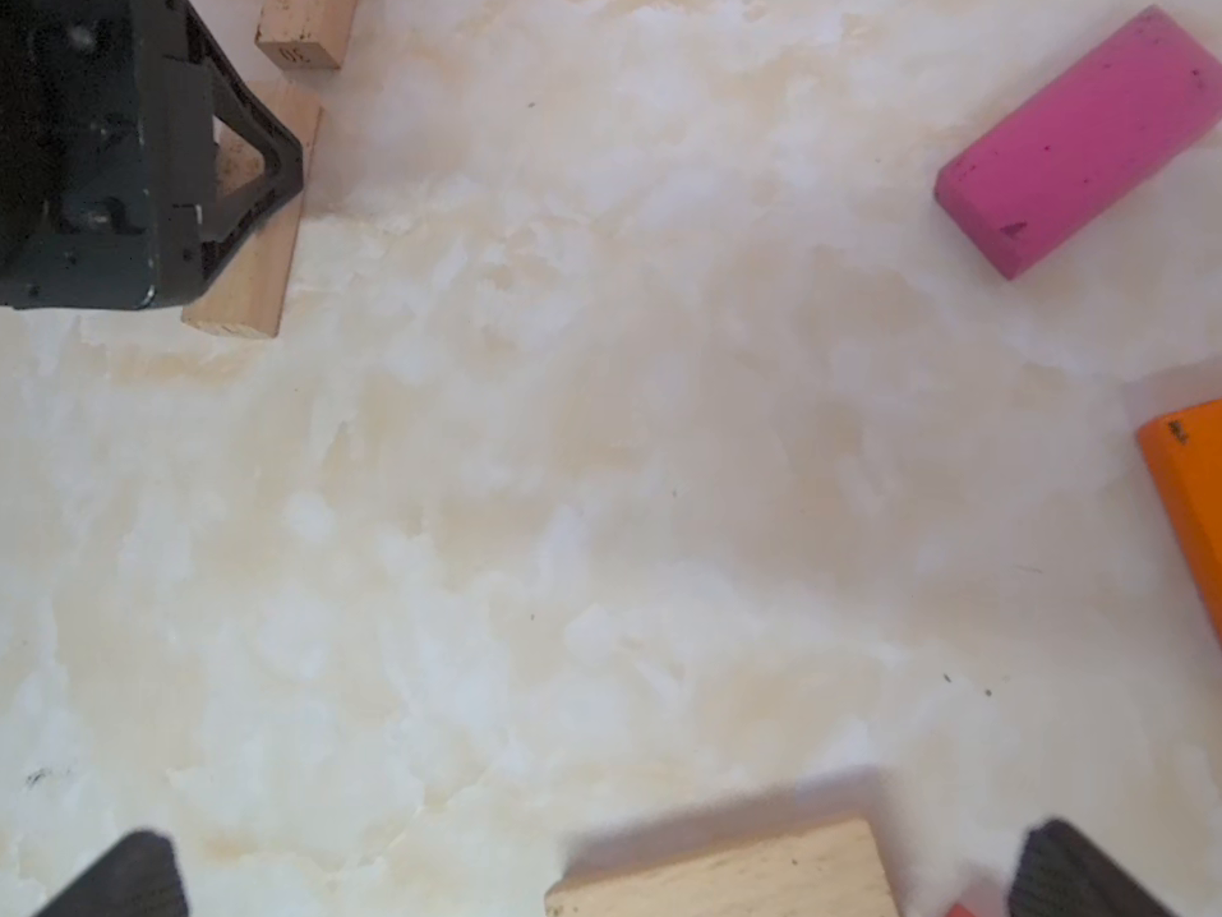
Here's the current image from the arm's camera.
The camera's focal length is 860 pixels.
Against the plain block at (728, 913), is the magenta block at (1092, 141) positioned right or left in this shot?

right

On screen, relative to the magenta block at (1092, 141), is the plain block at (728, 913) up or down?

down

Would the gripper, opening to 0.5 inches, be too small for the magenta block at (1092, 141)?

yes

